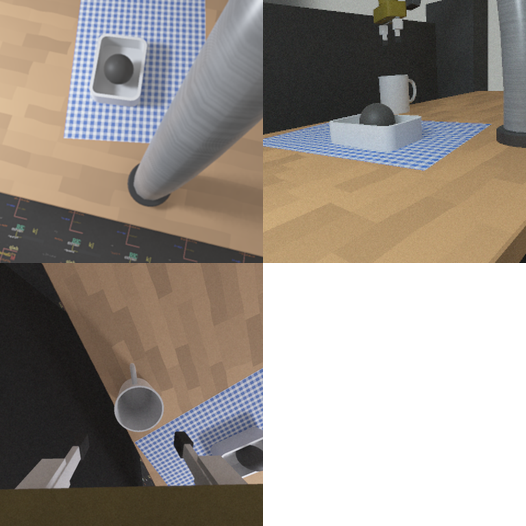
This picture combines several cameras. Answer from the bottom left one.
Between pixel (106,282) and the tray at (236,445), which is nearer the lens?
(a) the tray at (236,445) (b) pixel (106,282)
Answer: b
Between the mug at (138,404) and pixel (77,342), which is nearer the lens?
(a) pixel (77,342) (b) the mug at (138,404)
Answer: b
Between pixel (107,276) and the ball at (250,457), which is nearer the lens?
(a) pixel (107,276) (b) the ball at (250,457)
Answer: a
Between pixel (100,401) and pixel (68,347), which is nearer the lens?
(a) pixel (68,347) (b) pixel (100,401)
Answer: a
Between pixel (61,373) and pixel (57,459), which is nearer the lens?
(a) pixel (61,373) (b) pixel (57,459)
Answer: b
